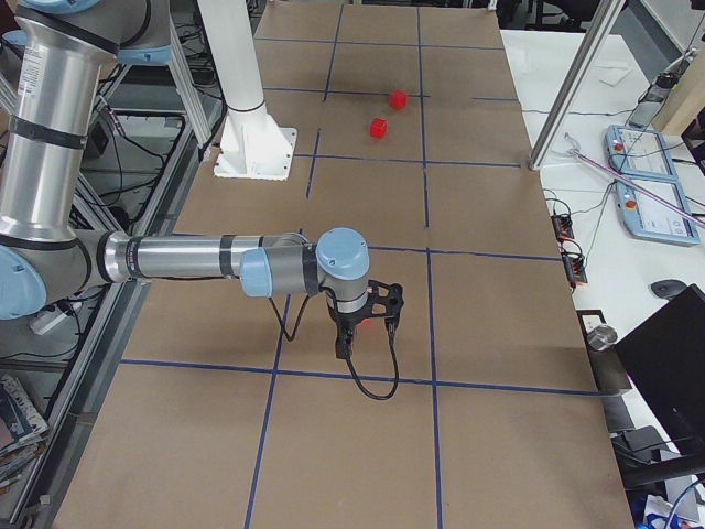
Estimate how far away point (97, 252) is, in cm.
70.1
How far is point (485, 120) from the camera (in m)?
1.611
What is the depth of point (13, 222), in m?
0.562
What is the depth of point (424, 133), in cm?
155.8
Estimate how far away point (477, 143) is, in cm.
153.0
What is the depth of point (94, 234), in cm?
71.8
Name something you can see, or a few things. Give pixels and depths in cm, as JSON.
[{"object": "red block", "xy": [378, 127], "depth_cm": 151.8}, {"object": "aluminium frame post", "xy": [606, 19], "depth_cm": 101.8}, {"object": "metal cup", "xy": [600, 337], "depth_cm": 108.6}, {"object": "black computer mouse", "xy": [666, 289], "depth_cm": 125.7}, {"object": "black monitor", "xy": [664, 358], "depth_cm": 85.8}, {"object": "reacher grabber stick", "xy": [575, 151], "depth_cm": 164.5}]
